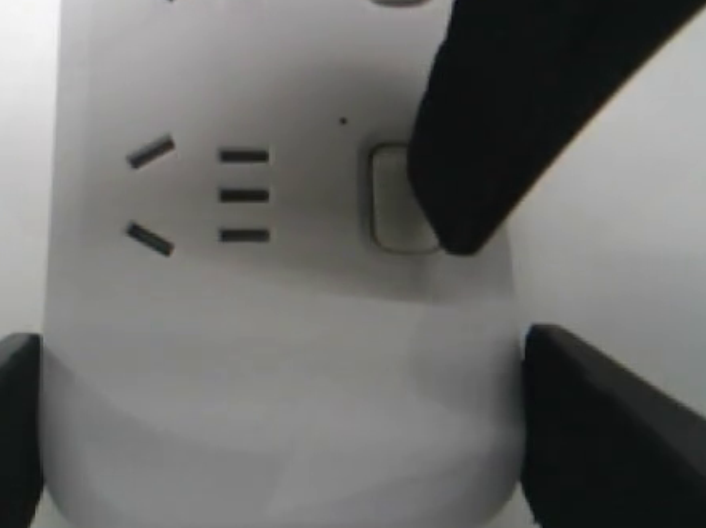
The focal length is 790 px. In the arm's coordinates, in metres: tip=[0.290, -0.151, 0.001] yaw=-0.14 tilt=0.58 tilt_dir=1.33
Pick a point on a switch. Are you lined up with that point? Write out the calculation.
Switch: at (401, 229)
Going straight down, the gripper lands at: (286, 419)
Gap right in the image: about 0.014 m
Gap up in the image: about 0.025 m
Image right, in the arm's axes = (cos(yaw), sin(yaw)) = (cos(-0.14), sin(-0.14)) = (0.990, -0.140)
Image up, in the arm's axes = (-sin(yaw), cos(yaw)) = (0.140, 0.990)
Move = gap right * image right + gap up * image up = 0.014 * (0.990, -0.140) + 0.025 * (0.140, 0.990) = (0.017, 0.023) m
New position = tip + move = (0.290, -0.151) + (0.017, 0.023) = (0.307, -0.128) m
Length of the move = sqrt(0.017^2 + 0.023^2) = 0.029 m
Lined up (within 0.02 m)? 0.029 >= 0.02, so no
